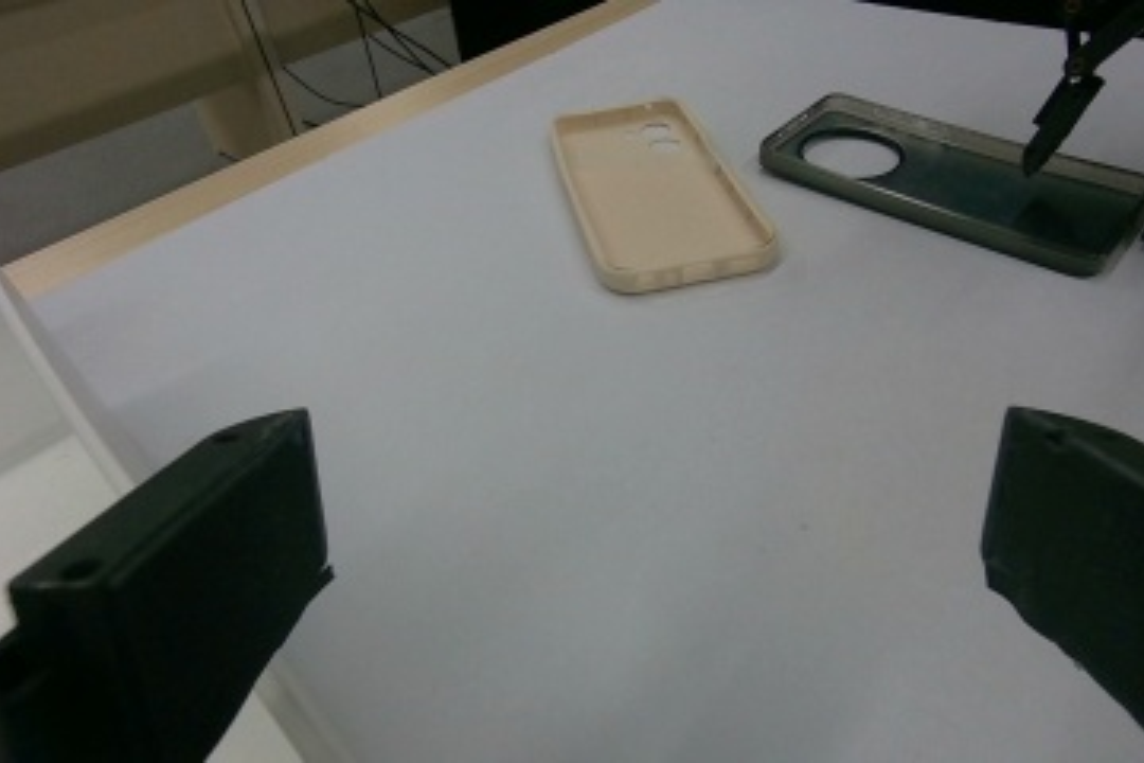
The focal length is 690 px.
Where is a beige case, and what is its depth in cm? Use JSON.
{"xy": [678, 230], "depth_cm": 33.0}
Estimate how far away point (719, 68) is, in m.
0.469
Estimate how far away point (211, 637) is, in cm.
6.8
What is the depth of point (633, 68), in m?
0.483
